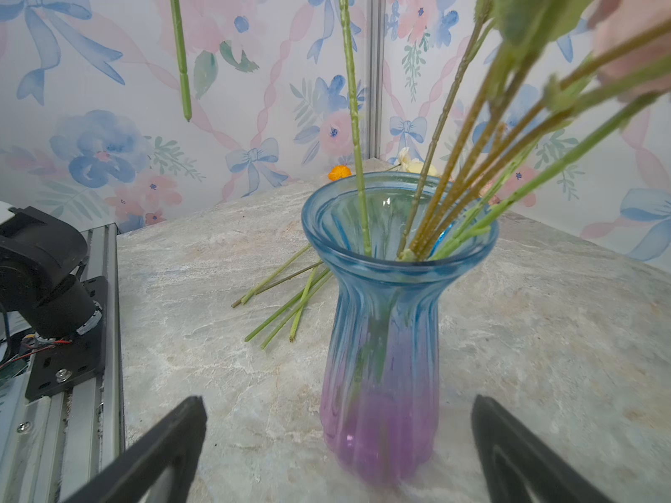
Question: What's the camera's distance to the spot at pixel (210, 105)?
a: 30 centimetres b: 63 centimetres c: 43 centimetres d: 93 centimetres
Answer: b: 63 centimetres

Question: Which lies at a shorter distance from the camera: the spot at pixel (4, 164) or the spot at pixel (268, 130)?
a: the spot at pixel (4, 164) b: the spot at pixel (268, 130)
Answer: a: the spot at pixel (4, 164)

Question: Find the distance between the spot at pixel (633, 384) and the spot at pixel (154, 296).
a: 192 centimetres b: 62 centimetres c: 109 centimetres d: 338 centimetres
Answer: b: 62 centimetres

